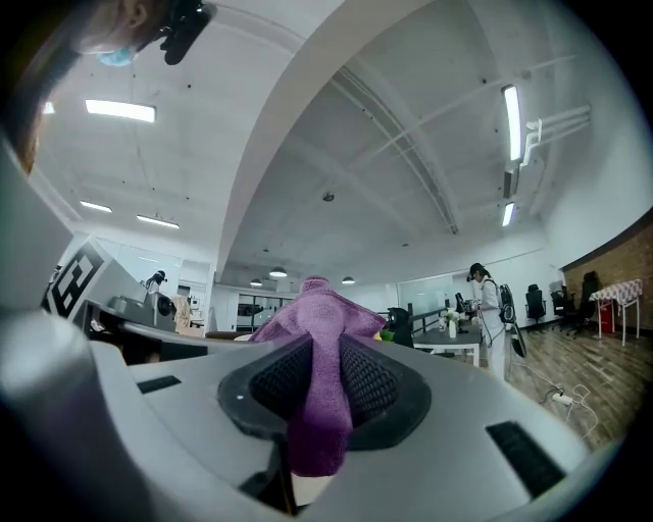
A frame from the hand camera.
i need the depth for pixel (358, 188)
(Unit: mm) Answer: ~3185 millimetres
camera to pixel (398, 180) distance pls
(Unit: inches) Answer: ~113.1 inches
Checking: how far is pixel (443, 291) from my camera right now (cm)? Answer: ~497.8 centimetres
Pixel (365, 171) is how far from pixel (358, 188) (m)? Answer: ~0.473 metres
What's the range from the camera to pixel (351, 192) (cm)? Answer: ~332.1 centimetres
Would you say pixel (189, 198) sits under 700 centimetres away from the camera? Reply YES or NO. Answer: YES
